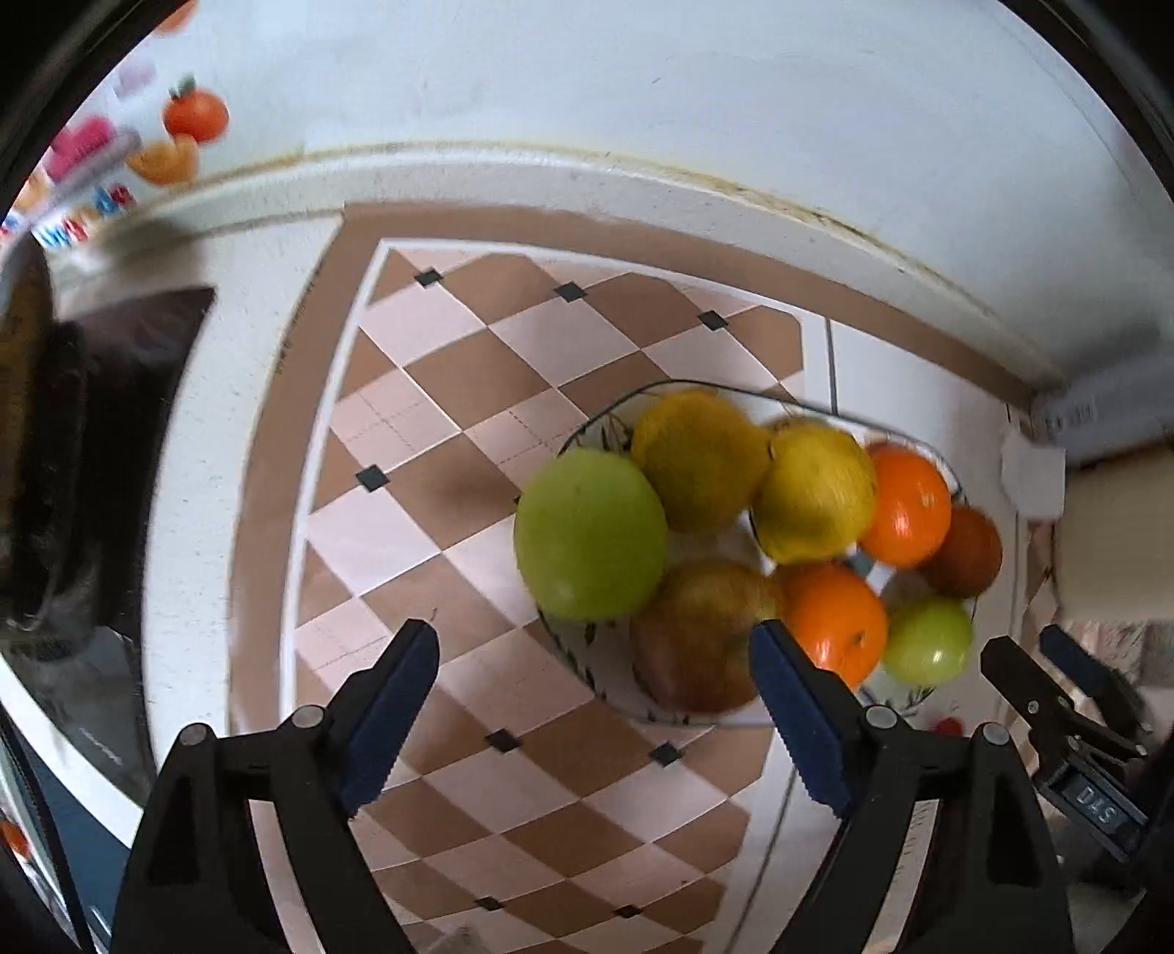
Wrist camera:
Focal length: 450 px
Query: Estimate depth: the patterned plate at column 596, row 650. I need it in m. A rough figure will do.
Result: Approximately 0.19m
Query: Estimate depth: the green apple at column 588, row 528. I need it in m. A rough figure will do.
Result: Approximately 0.14m
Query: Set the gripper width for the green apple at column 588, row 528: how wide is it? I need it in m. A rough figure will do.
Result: Approximately 0.05m
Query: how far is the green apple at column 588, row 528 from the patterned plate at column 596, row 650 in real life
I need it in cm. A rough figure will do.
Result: Approximately 7cm
